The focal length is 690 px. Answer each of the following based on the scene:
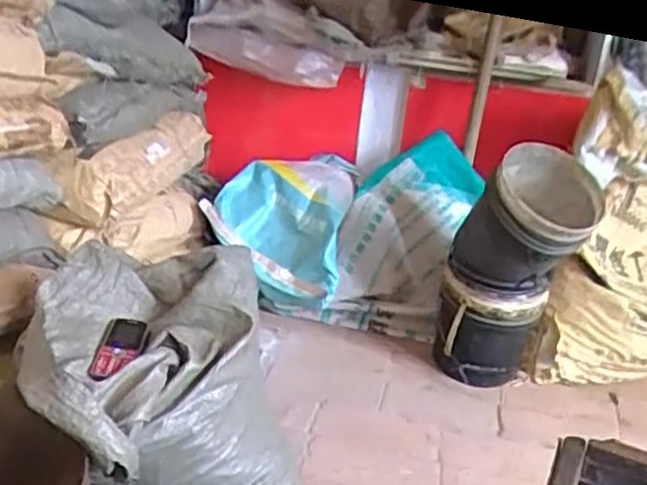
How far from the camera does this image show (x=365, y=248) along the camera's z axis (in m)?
1.618

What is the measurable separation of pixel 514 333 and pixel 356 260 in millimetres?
386

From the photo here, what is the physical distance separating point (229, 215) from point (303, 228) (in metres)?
0.169

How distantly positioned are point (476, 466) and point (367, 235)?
59.3 cm

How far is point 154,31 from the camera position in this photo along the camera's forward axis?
1412 millimetres

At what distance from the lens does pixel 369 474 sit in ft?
3.941

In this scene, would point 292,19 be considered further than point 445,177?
No

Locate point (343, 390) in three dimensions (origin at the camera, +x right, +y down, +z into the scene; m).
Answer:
(0.043, 0.317, 1.490)

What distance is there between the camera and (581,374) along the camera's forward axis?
153.2cm

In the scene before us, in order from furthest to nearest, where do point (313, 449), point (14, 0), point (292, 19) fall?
point (292, 19)
point (313, 449)
point (14, 0)

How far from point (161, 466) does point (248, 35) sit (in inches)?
35.43

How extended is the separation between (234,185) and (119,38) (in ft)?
1.522

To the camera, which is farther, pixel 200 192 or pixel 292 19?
pixel 200 192

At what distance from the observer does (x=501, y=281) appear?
1372 mm

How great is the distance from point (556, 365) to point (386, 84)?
0.725 meters

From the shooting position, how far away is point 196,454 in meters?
0.940

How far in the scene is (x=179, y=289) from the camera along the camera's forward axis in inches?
40.21

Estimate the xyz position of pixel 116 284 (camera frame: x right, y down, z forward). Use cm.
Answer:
(-29.9, 6.1, 101.2)

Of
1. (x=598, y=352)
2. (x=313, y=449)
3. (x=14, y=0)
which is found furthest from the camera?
(x=598, y=352)

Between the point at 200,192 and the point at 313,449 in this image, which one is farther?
the point at 200,192

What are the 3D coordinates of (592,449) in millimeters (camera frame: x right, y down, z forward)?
(171, 131, 434)

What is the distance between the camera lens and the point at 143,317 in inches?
39.70

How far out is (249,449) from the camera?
40.29 inches
